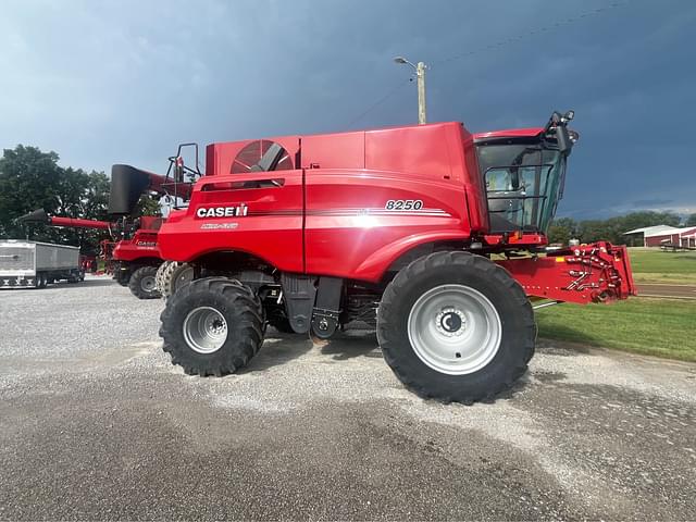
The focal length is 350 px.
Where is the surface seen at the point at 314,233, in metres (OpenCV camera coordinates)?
(-0.35, -0.29, 3.71)

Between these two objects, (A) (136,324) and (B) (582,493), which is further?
(A) (136,324)

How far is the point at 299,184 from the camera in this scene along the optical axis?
3.77m

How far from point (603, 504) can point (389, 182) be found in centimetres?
287

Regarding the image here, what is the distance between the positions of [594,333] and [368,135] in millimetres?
4978

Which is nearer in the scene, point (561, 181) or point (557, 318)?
point (561, 181)

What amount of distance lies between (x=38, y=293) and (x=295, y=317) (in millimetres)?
15744

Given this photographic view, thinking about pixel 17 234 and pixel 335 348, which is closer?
pixel 335 348

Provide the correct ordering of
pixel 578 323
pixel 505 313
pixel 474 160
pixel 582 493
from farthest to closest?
pixel 578 323 → pixel 474 160 → pixel 505 313 → pixel 582 493

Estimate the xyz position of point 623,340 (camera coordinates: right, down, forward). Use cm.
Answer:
(415, 120, 529)

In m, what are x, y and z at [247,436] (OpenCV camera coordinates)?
(-0.73, 1.27, 2.55)

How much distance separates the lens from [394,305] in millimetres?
3229

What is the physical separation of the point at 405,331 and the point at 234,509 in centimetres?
190

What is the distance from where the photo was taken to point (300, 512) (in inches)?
71.5

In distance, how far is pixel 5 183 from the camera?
124 ft

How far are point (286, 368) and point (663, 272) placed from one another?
79.3 ft

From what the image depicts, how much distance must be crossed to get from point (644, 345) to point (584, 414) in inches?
122

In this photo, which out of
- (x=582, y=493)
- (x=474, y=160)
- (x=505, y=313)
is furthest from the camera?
(x=474, y=160)

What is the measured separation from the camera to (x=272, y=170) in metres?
4.15

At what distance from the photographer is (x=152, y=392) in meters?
3.39

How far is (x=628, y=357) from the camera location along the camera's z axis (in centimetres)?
456

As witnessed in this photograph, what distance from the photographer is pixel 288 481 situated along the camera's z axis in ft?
6.77

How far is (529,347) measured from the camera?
3.01 meters
